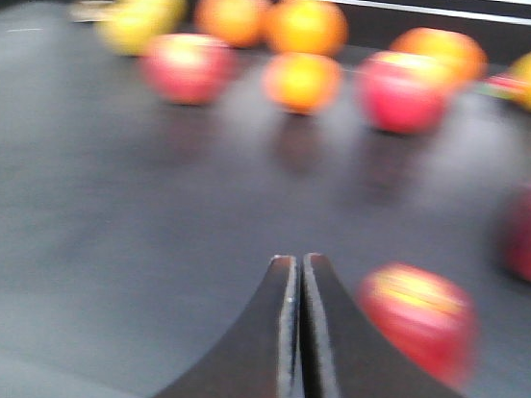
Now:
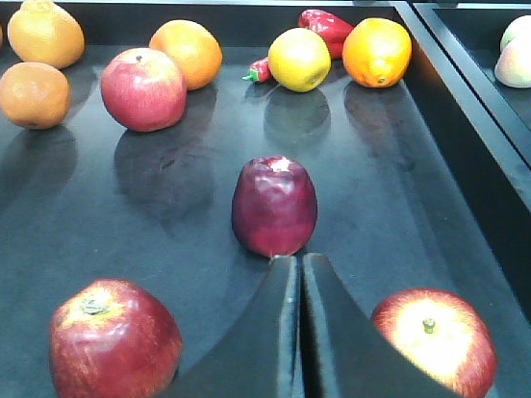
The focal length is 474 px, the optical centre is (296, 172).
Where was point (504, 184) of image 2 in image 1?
out of view
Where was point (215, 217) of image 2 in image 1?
[474, 230]
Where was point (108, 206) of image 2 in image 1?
[368, 197]
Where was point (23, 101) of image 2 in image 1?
[299, 89]
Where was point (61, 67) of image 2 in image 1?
hidden
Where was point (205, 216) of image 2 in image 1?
[463, 227]
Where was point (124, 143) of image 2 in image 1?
[374, 140]
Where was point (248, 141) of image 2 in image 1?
[497, 159]
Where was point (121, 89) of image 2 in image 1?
[388, 91]
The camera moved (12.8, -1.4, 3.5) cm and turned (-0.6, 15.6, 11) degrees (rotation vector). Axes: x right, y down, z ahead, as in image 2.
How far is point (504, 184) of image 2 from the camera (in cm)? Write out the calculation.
In image 1: out of view, so can't triangulate
Depth by eye: about 41.6 cm
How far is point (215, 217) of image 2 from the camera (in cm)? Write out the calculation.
In image 1: (474, 230)
Lens distortion: small
Corrected for the turn = (474, 230) rotated by (0.6, -15.6, -11) degrees = (345, 201)
Disparity in x = 345 - 215 = 130 px
Pixels from centre = 345 - 296 = 49 px
Depth = (focal length * move right - pixels from centre * move ahead) / disparity = (474 * 12.8 - 49 * 3.5) / 130 = (6067.2 - 171.5) / 130 = 5895.7 / 130 = 45.4 cm
